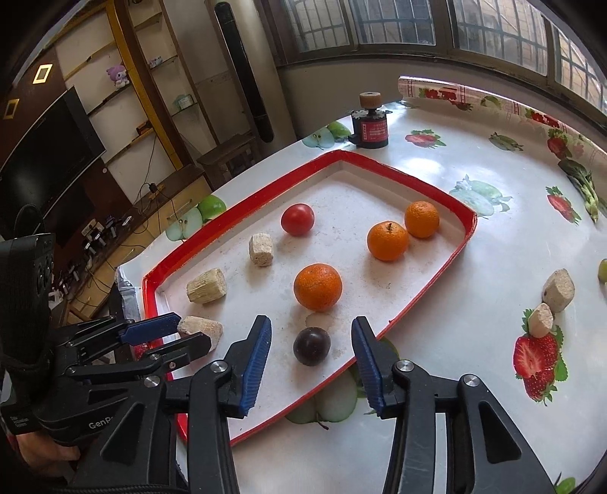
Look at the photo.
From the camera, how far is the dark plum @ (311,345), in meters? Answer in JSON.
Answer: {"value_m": 0.146}
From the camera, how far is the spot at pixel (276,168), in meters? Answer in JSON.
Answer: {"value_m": 0.328}
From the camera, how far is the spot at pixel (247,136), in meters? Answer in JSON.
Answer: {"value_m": 1.424}
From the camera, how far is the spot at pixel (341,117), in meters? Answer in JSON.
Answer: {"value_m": 1.546}
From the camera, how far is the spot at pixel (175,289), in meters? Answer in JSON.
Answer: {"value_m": 0.235}
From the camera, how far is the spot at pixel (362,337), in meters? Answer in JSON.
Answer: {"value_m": 0.099}
